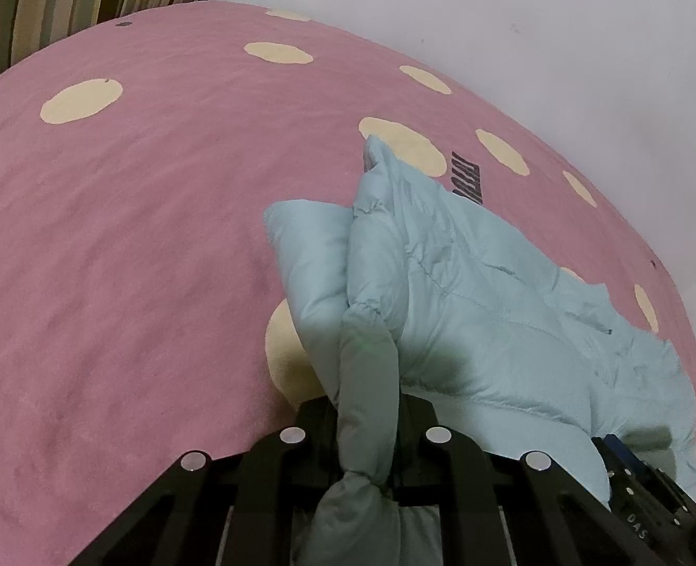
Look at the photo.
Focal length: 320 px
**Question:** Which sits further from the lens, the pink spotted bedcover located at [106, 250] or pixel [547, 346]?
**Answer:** pixel [547, 346]

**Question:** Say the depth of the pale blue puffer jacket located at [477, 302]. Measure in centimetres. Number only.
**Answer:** 18.1

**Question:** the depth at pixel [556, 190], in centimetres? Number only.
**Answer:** 45.4

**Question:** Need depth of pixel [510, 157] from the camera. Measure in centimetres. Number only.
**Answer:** 43.8

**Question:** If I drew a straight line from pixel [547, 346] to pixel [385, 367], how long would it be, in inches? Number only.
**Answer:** 6.0

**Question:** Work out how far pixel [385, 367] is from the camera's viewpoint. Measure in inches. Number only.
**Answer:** 3.5

